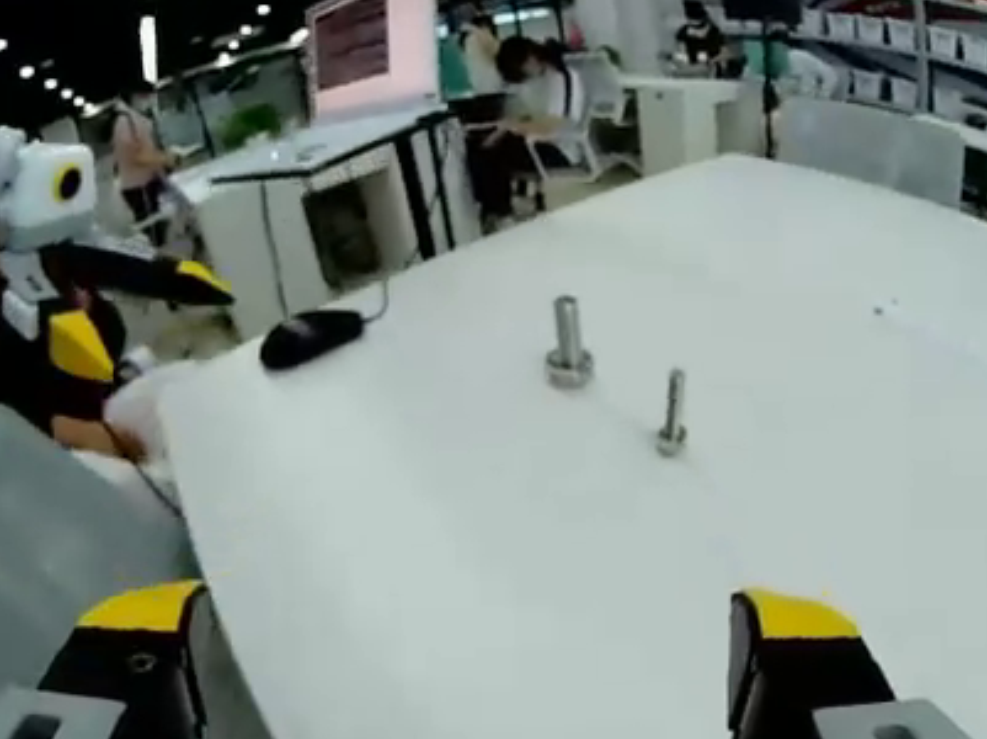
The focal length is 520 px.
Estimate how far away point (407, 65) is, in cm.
70.0
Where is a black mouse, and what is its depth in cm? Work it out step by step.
Position in the image: (311, 333)
Edges: (263, 356), (356, 312)
Size in the image = sqrt((356 - 263)**2 + (356 - 312)**2) = 103 px
Physical size ~ 10.2 cm
Distance = focal length * physical size / size in the image = 520 * 10.2 / 103 = 51.5 cm
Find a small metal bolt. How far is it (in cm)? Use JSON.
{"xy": [567, 365], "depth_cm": 37.6}
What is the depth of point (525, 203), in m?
2.562
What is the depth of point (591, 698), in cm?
18.9
